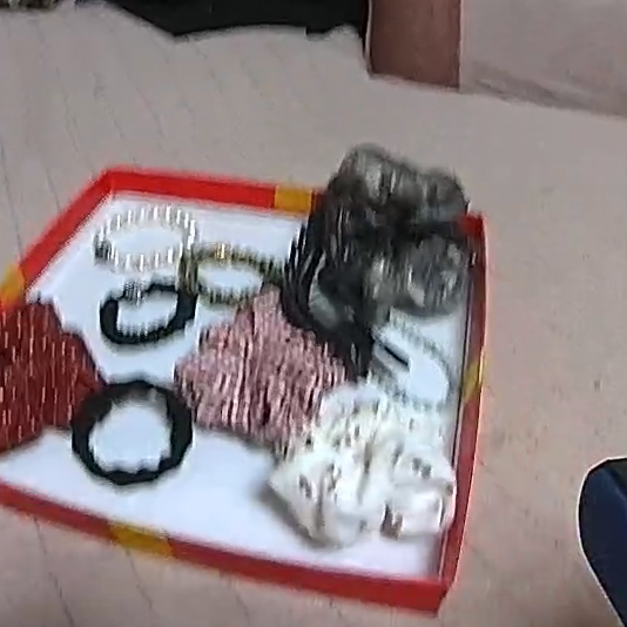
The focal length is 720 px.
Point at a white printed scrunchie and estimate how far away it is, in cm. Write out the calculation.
Pixel: (366, 464)
Endpoints: (270, 476), (447, 454)
Size in the image = sqrt((447 - 270)**2 + (476 - 454)**2) = 178 px
Real size ~ 7.0 cm
Depth = focal length * real size / size in the image = 720 * 7.0 / 178 = 28.3 cm
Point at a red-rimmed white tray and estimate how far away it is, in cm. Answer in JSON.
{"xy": [216, 517], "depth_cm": 30.0}
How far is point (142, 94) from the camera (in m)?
0.66
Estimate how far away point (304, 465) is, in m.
0.28
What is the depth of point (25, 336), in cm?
34.6
